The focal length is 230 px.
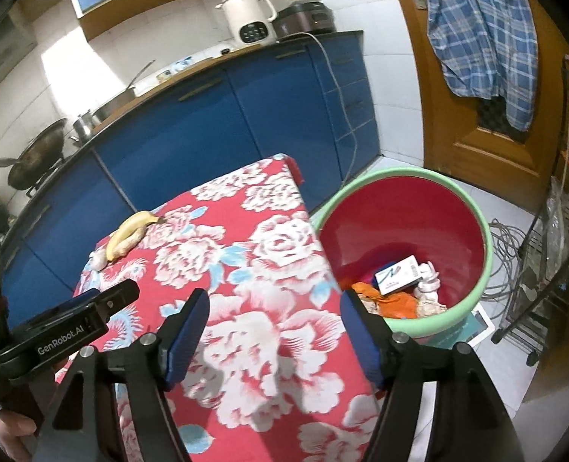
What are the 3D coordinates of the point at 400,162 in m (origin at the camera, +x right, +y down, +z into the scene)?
(0.691, -0.404, 1.213)

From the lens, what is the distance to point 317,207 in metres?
1.123

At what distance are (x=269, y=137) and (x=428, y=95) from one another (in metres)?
0.784

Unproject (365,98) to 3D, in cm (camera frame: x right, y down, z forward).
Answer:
(43.5, -70.0, 102.7)

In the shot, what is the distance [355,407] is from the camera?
129 mm

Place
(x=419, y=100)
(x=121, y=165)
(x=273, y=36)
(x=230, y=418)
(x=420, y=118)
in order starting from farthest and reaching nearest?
(x=420, y=118) > (x=419, y=100) > (x=273, y=36) > (x=121, y=165) > (x=230, y=418)

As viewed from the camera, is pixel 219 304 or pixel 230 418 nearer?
pixel 230 418

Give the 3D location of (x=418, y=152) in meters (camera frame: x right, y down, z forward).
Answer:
(0.754, -0.441, 1.093)

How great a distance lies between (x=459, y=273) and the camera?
0.950 feet

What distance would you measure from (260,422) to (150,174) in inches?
26.86

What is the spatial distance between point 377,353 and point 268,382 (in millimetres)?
135

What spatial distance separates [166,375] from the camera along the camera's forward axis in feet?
0.196

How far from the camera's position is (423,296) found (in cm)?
36.9

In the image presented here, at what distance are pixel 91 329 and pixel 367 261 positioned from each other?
1.493 ft

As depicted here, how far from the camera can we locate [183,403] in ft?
0.526

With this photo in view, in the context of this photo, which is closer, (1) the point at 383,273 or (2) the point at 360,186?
(2) the point at 360,186

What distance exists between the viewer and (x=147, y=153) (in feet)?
1.857

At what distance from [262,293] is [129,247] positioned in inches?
13.10

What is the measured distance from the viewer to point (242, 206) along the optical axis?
365mm

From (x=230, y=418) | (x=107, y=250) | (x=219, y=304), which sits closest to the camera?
(x=230, y=418)

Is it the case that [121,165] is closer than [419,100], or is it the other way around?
[121,165]

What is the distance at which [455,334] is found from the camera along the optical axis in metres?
0.326

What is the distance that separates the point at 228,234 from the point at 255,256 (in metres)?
0.072
